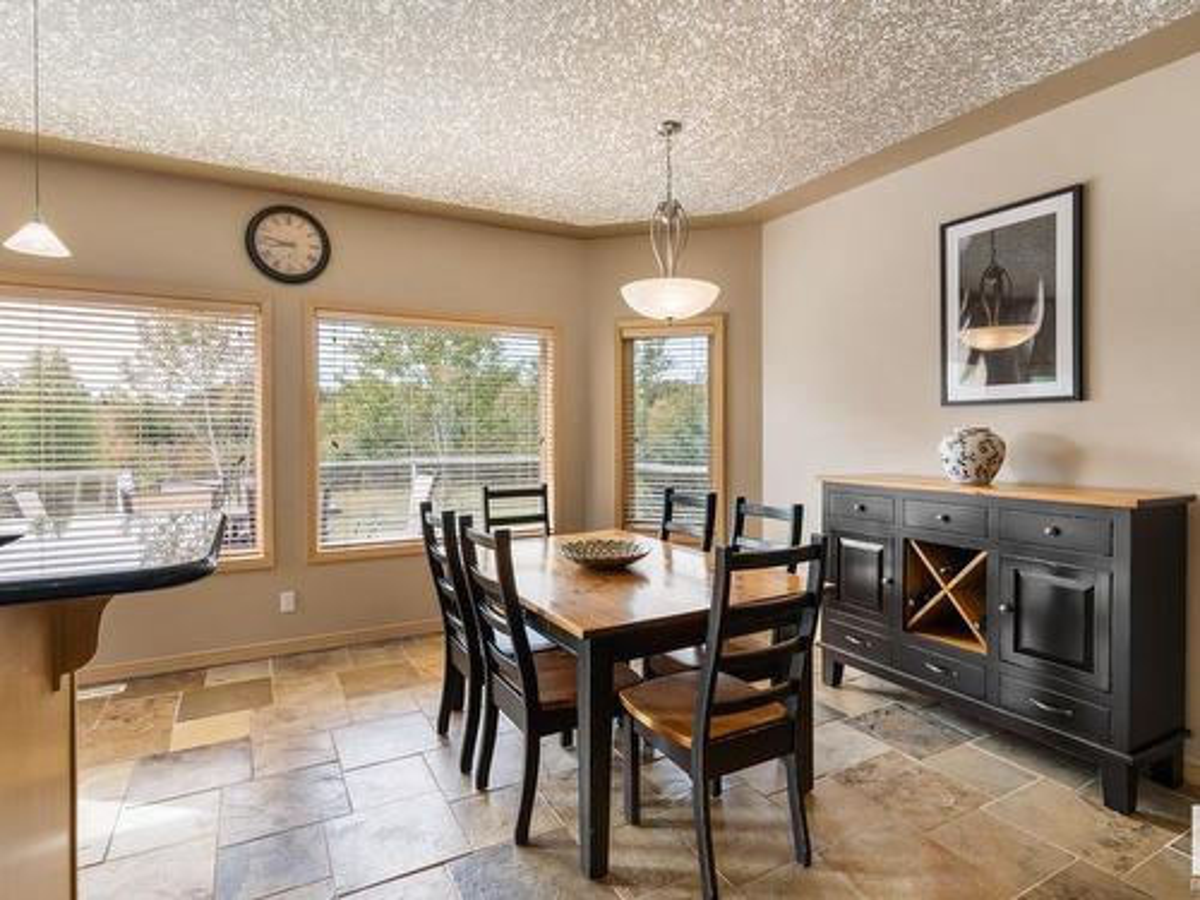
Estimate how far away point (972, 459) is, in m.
2.746
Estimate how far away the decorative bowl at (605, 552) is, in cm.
266.2
